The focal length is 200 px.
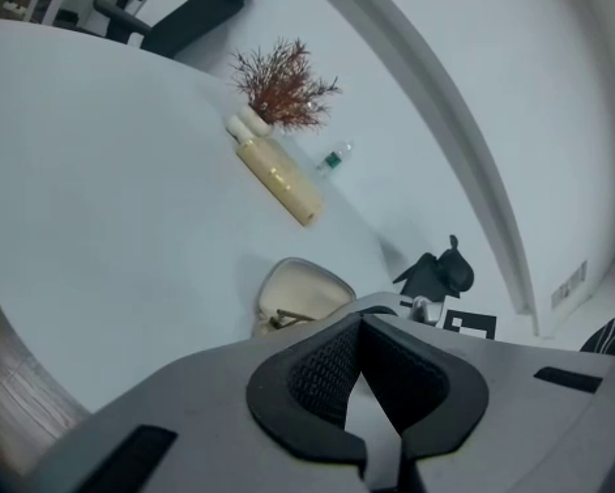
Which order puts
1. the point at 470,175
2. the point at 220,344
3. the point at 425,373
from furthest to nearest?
the point at 470,175 → the point at 220,344 → the point at 425,373

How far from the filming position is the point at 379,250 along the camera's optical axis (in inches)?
34.76

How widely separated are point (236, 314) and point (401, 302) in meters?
0.191

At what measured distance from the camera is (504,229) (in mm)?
877

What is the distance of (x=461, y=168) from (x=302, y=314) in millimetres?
1085

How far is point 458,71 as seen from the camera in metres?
0.458

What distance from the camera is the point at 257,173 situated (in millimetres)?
404

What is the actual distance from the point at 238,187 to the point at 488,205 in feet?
4.266

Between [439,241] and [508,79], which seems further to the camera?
[439,241]

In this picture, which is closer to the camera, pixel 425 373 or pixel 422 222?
pixel 425 373

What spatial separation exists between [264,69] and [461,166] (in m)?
1.017

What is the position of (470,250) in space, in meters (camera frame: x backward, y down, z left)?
(-1.003, 0.057, -1.042)

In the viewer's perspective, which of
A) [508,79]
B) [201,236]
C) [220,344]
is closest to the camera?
[220,344]

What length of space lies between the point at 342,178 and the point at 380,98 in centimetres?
42.8

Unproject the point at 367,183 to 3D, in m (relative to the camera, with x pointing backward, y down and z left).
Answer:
(-0.915, -0.314, -0.294)

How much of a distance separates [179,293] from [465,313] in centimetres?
26.9

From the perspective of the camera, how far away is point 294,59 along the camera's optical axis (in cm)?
31.0

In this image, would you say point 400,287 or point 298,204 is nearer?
point 298,204

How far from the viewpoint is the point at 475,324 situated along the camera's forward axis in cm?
13.7

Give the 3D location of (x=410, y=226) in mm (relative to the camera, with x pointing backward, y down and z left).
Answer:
(-992, -101, -571)

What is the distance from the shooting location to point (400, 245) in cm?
105.7

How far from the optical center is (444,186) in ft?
2.778

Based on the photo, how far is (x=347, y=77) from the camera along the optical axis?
0.683 m
